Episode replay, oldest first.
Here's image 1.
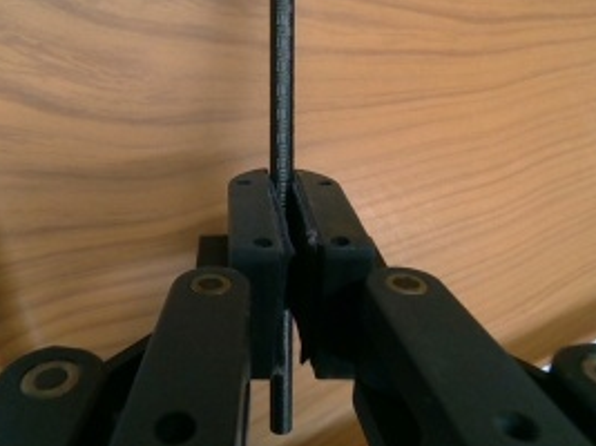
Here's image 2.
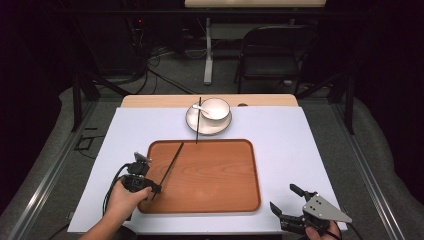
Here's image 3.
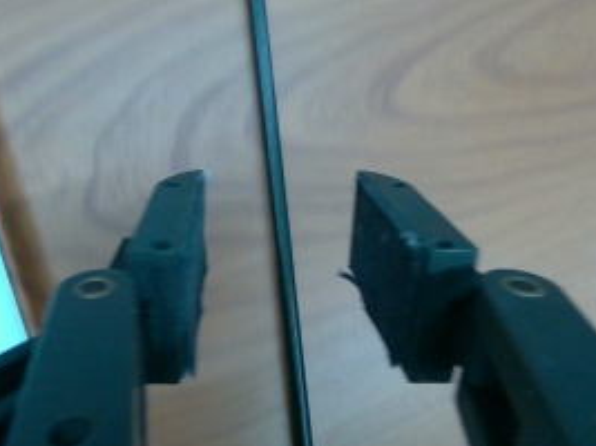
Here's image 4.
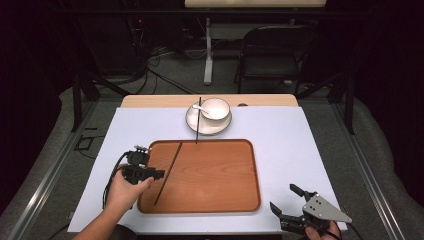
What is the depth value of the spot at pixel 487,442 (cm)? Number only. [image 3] 7.4
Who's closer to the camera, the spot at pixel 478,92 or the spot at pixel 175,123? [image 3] spot at pixel 175,123
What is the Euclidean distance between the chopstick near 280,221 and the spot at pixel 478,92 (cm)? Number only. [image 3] 9.2
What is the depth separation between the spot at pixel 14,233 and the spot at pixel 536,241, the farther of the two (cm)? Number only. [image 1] 6.7
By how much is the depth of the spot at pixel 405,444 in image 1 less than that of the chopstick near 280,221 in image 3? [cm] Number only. 8.9
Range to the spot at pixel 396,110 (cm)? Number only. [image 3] 17.5
